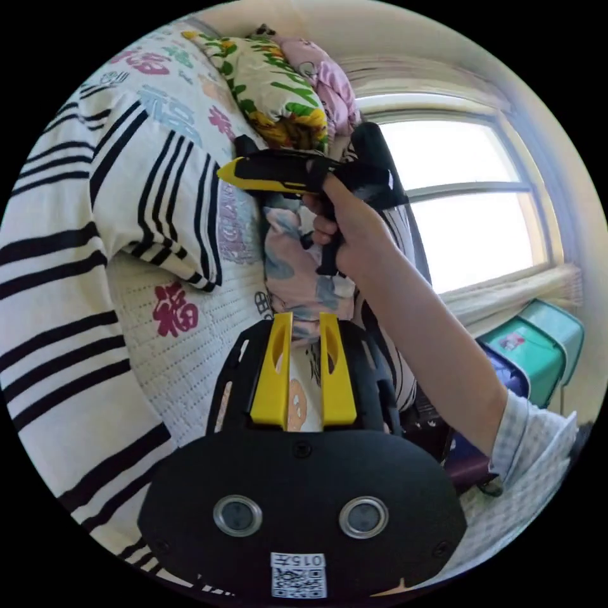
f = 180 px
the spot at pixel column 260, row 258 camera depth (cm): 30
sensor-to-spot at pixel column 247, row 217 distance (cm): 29
the spot at pixel column 257, row 330 vs the spot at pixel column 172, row 303 closest: spot at pixel column 257, row 330
deeper object, the spot at pixel column 454, row 206 vs the spot at pixel column 267, row 330: spot at pixel column 454, row 206
